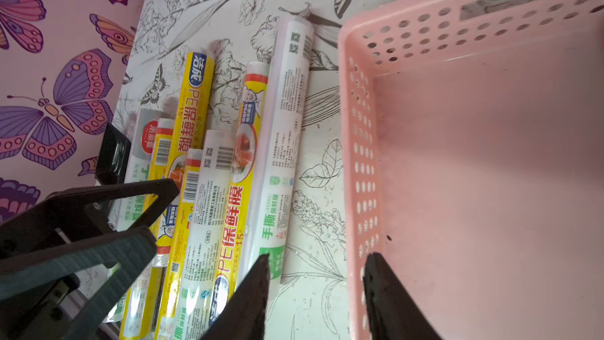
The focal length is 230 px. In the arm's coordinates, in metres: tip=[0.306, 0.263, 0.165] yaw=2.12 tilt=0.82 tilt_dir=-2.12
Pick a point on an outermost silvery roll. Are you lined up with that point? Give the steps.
Outermost silvery roll: at (265, 239)
Where the gripper would land if lowered vertically: (386, 228)
Offset right in the picture ≈ -0.120 m
Offset up in the picture ≈ -0.014 m
Picture right, in the arm's axes = (cos(yaw), sin(yaw)) = (cos(2.12), sin(2.12)) = (-0.522, 0.853)
Picture up, in the arm's axes = (-sin(yaw), cos(yaw)) = (-0.853, -0.522)
Move = offset right × picture right + offset up × picture up = -0.120 × (-0.522, 0.853) + (-0.014) × (-0.853, -0.522) = (0.075, -0.095) m
Goal = tip + move = (0.306, 0.263) + (0.075, -0.095) = (0.381, 0.168) m
Distance to move = √(0.075² + (-0.095)²) = 0.121 m
Lined up (within 0.02 m)? 0.121 ≥ 0.02, so no
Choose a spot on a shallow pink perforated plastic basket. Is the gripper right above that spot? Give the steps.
Shallow pink perforated plastic basket: at (495, 139)
Where the gripper would land if lowered vertically: (386, 228)
Offset right in the picture ≈ 0.100 m
Offset up in the picture ≈ 0.075 m
Picture right, in the arm's axes = (cos(yaw), sin(yaw)) = (cos(2.12), sin(2.12)) = (-0.522, 0.853)
Picture up, in the arm's axes = (-sin(yaw), cos(yaw)) = (-0.853, -0.522)
Move = offset right × picture right + offset up × picture up = 0.100 × (-0.522, 0.853) + 0.075 × (-0.853, -0.522) = (-0.116, 0.046) m
Goal = tip + move = (0.306, 0.263) + (-0.116, 0.046) = (0.190, 0.309) m
Distance to move = √((-0.116)² + 0.046²) = 0.125 m
Lined up (within 0.02 m)? 0.125 ≥ 0.02, so no
